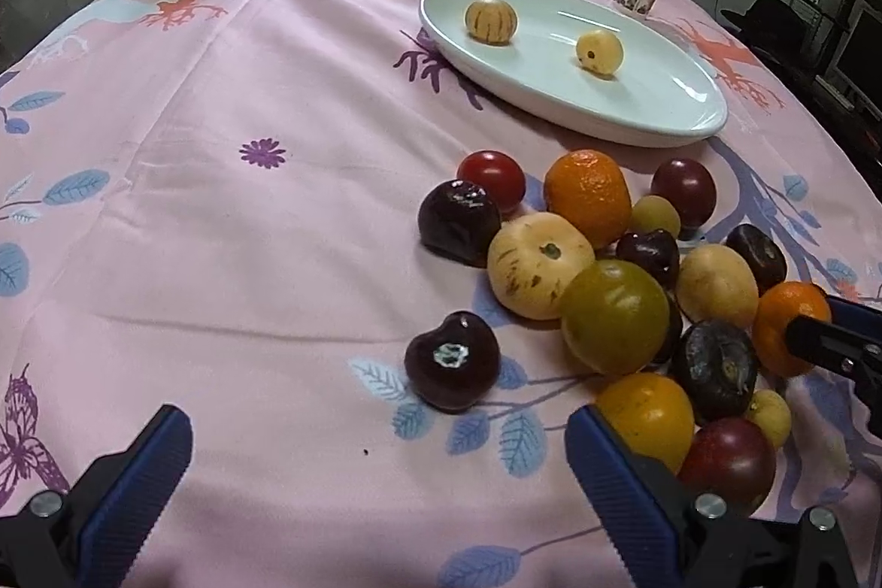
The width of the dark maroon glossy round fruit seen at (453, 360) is 3.3 cm.
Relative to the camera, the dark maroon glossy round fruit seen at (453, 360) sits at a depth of 14.7 cm.
